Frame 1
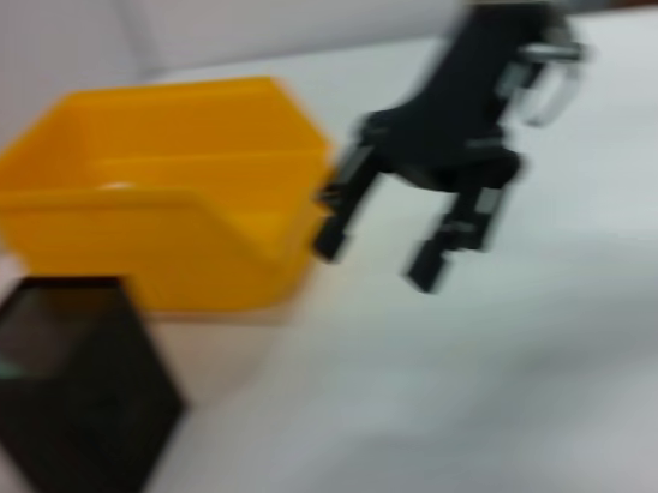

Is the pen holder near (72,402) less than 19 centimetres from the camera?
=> no
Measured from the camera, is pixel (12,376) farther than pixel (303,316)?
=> no
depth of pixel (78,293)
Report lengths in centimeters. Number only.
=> 41.6
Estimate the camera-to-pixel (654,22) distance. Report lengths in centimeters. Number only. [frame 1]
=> 70.9
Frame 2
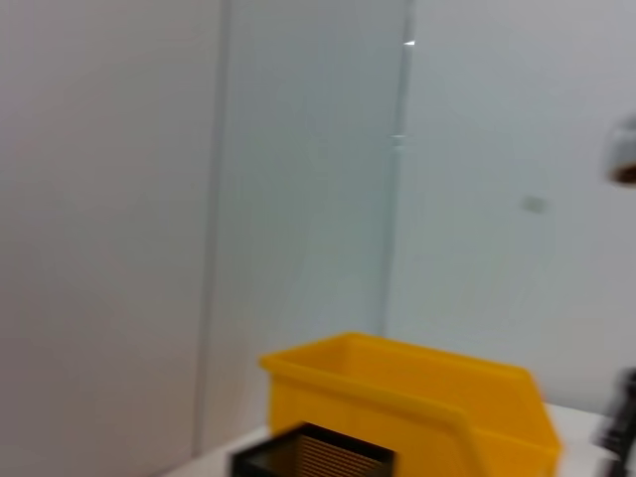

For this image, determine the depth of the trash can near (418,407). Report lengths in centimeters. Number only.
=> 42.9
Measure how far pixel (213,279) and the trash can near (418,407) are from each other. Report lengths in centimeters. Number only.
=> 24.1
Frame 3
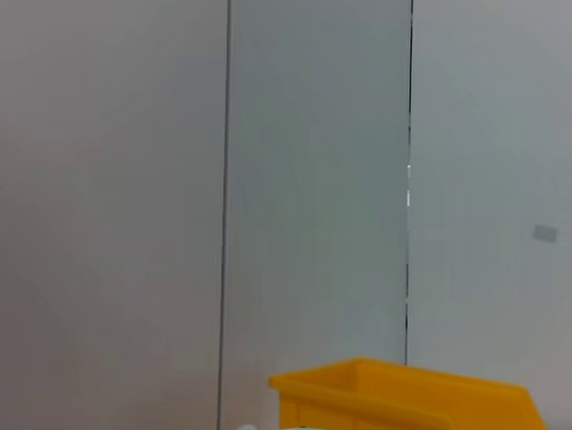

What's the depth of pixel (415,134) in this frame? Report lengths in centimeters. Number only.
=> 102.0
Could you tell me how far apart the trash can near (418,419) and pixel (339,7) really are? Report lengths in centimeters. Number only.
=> 55.1
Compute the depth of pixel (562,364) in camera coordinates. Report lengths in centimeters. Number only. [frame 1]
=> 41.6
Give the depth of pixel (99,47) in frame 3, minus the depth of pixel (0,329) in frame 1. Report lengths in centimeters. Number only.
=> 15.4
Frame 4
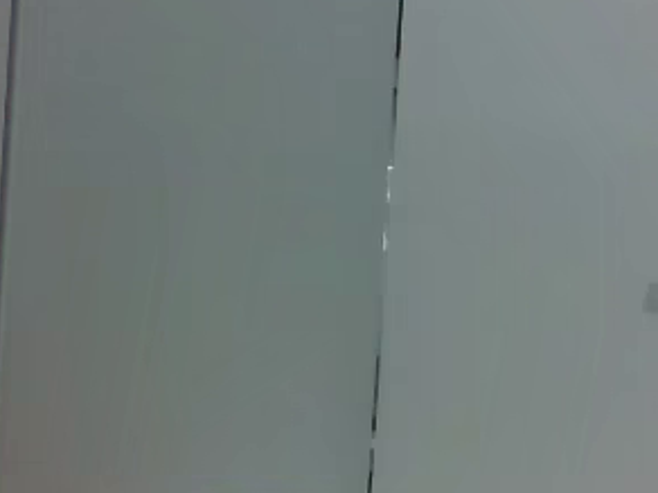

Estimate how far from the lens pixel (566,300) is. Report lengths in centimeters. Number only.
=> 96.9
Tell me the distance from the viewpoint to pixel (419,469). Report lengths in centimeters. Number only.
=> 100.7
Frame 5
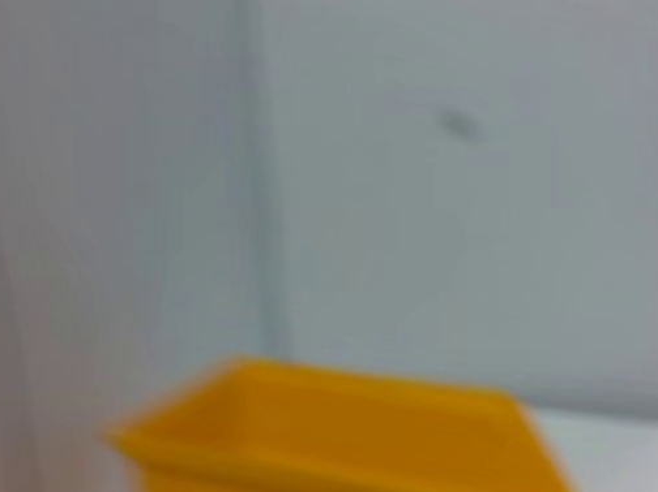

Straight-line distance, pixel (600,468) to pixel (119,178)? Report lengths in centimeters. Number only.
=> 38.7
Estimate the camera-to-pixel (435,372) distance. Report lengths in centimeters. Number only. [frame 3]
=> 64.8
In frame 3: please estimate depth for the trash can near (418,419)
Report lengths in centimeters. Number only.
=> 50.5
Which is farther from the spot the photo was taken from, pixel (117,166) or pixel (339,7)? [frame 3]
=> pixel (339,7)
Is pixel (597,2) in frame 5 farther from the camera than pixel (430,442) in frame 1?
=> yes
